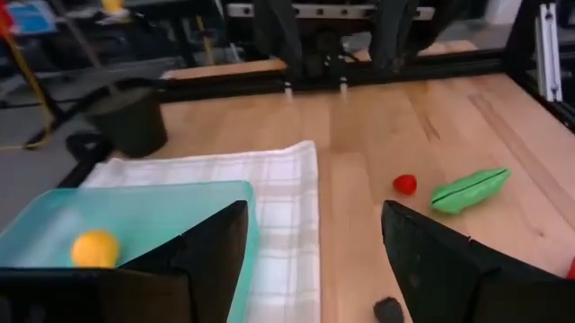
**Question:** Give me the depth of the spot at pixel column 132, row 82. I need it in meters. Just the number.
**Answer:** 0.490

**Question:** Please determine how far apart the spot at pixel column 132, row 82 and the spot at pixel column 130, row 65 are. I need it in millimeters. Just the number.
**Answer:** 3194

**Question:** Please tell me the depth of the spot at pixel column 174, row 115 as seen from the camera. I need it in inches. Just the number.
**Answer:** 22.7

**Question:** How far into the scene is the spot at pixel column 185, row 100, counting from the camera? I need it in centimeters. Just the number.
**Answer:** 61.8

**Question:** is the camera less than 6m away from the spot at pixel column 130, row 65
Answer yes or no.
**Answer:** yes

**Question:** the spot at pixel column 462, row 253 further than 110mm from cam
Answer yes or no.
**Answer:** no

